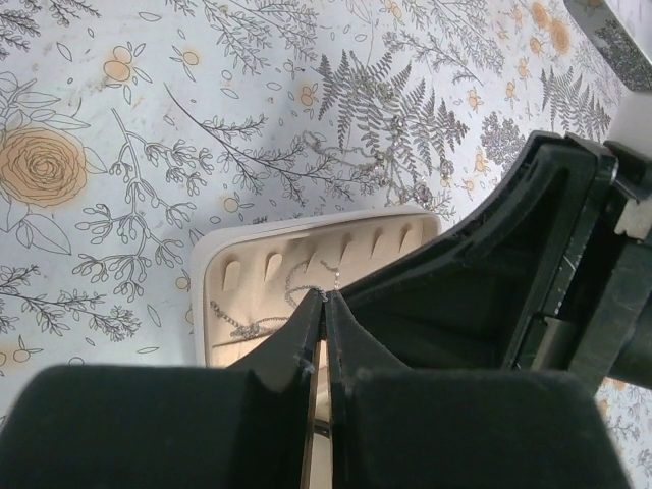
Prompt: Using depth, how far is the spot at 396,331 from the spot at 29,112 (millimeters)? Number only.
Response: 203

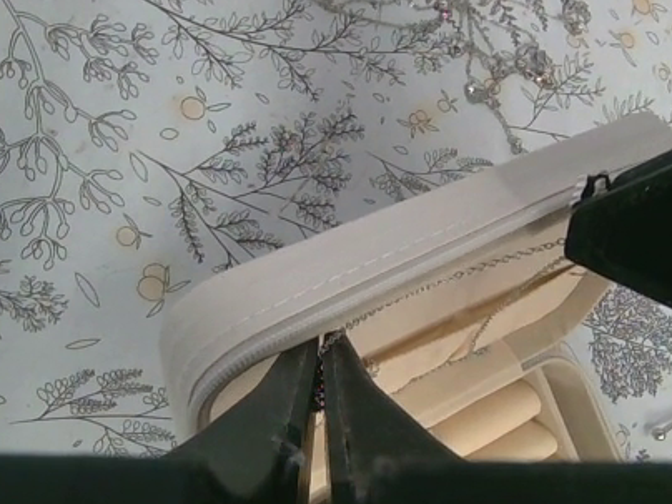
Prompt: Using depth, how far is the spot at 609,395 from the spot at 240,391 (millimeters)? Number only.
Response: 219

